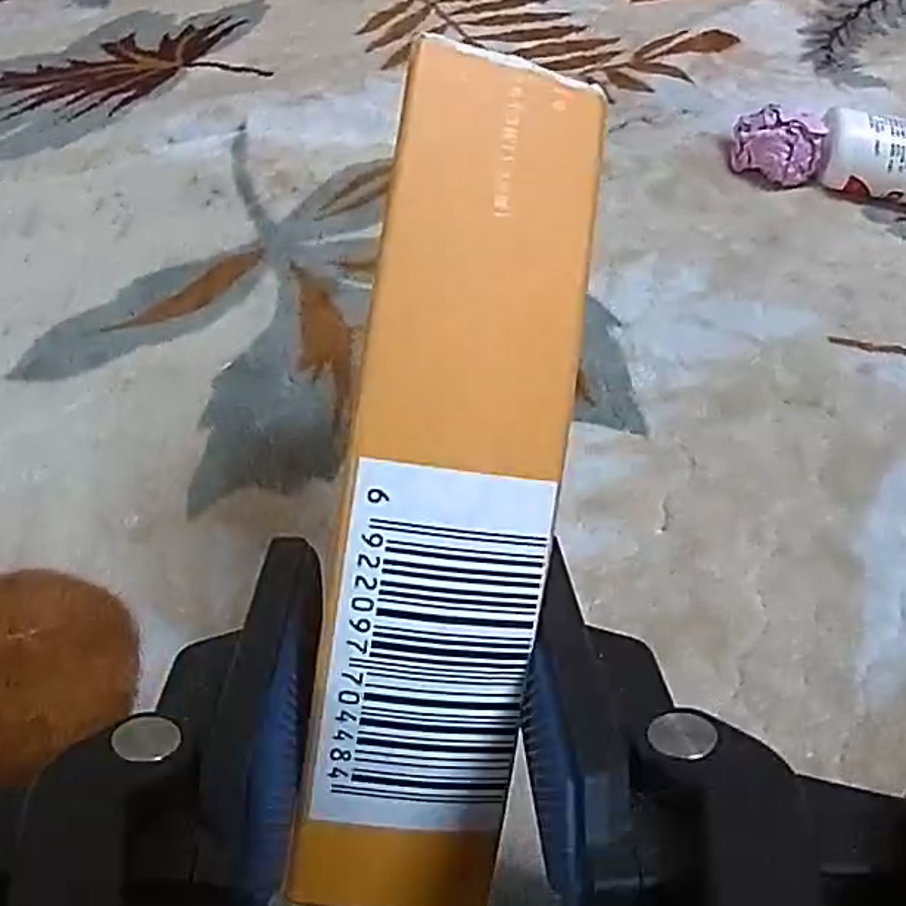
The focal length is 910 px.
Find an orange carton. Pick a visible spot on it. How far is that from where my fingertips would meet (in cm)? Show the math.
Where the fingertips would meet: pixel (414, 566), depth ≈ 13.1 cm
Orange carton: pixel (466, 470), depth ≈ 9.5 cm
Ahead = object depth - fingertip depth = 9.5 - 13.1 = -3.6 cm
Right of the fingertips ≈ 0.6 cm
Down from the fingertips ≈ -2.0 cm
Total distance = √(ahead² + right² + down²) = √((-3.6)² + 0.6² + (-2.0)²) = 4.2 cm
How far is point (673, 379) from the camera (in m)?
0.219
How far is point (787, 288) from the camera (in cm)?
24.9
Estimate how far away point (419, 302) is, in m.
0.095
